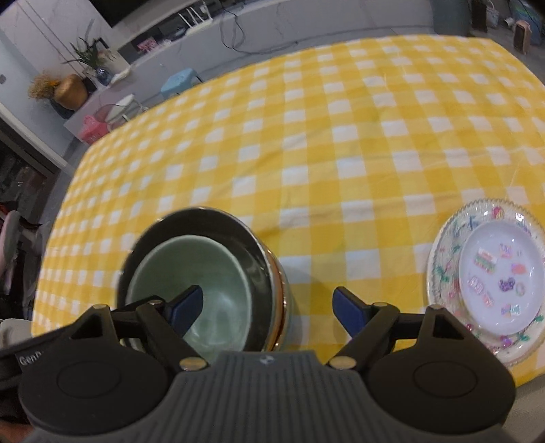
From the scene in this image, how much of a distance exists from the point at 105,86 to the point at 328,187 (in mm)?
2221

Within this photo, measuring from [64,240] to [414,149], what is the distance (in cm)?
67.0

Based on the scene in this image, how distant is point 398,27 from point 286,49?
75.2cm

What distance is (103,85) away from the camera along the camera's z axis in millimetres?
1534

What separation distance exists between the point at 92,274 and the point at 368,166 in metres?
0.43

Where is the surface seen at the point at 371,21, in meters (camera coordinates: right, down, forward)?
(0.628, -1.270, 1.080)

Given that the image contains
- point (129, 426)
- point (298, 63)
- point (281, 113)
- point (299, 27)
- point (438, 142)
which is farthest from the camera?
point (299, 27)

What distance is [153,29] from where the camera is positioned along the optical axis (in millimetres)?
1332

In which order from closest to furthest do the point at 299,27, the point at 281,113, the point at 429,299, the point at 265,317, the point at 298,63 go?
the point at 265,317
the point at 429,299
the point at 281,113
the point at 298,63
the point at 299,27

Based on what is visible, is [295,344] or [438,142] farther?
[438,142]

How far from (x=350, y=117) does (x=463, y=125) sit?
15.4 centimetres

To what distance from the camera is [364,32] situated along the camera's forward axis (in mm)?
1121

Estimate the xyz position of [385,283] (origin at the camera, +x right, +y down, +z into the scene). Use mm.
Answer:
(100, 46, 200)

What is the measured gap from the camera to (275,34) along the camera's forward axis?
1240 millimetres

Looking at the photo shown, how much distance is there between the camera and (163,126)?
0.46 metres

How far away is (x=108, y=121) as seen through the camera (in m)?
1.39

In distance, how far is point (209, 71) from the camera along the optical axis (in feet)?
4.79

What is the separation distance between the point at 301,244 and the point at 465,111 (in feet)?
0.94

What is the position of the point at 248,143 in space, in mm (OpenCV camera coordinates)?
(-27, -117, 337)

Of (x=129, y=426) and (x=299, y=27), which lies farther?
(x=299, y=27)

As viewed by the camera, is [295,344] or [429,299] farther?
[295,344]

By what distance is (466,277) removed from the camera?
15.7 cm

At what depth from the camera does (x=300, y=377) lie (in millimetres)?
51
